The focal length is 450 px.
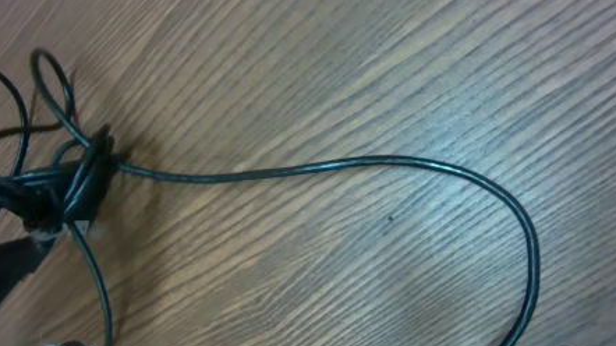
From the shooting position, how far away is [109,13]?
0.34m

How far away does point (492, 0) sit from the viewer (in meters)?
0.22

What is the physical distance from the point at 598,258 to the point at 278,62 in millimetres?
194

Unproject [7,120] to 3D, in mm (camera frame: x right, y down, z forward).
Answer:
(-240, -41, 374)

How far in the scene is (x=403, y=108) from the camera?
0.23 metres

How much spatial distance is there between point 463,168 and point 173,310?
0.19 m

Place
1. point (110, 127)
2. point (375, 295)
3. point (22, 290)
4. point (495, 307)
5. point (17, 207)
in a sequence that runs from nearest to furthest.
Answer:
point (495, 307), point (375, 295), point (17, 207), point (110, 127), point (22, 290)

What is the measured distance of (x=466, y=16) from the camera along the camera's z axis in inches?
8.88

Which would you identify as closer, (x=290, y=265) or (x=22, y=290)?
(x=290, y=265)

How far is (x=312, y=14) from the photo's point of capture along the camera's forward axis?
26.4cm

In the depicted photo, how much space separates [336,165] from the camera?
0.24 meters

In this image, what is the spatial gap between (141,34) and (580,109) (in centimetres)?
27.3

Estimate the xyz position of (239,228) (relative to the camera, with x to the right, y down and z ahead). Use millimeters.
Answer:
(-40, 33, 268)

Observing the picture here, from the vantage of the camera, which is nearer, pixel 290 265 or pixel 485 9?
pixel 485 9

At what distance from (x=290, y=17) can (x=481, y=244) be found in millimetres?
166

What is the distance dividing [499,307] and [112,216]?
0.25 m

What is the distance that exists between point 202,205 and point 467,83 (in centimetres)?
16.8

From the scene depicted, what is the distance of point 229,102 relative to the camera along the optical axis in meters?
0.28

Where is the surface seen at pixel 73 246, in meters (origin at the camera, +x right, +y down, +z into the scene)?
(-0.167, 0.053, 0.326)

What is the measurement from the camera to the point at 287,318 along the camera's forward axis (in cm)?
24.7

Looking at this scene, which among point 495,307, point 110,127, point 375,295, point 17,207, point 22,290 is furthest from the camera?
point 22,290

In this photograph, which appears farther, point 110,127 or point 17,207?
point 110,127

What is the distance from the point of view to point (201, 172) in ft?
0.93
